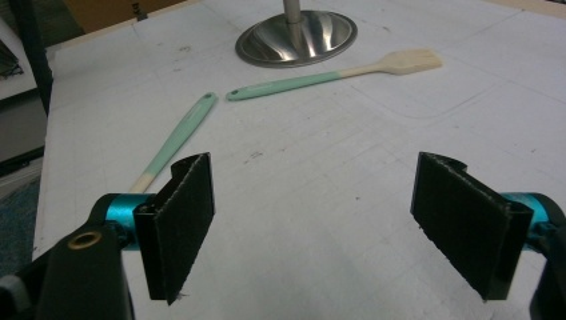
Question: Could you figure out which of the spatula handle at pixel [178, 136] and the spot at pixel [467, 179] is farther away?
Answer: the spatula handle at pixel [178, 136]

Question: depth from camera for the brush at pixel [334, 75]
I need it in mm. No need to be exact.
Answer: roughly 276 mm

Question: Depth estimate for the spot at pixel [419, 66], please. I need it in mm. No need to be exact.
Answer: roughly 265 mm

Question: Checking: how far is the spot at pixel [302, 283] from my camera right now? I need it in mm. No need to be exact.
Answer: roughly 152 mm

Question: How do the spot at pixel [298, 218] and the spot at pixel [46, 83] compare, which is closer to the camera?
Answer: the spot at pixel [298, 218]

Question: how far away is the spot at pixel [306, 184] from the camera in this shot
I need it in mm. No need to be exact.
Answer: roughly 197 mm

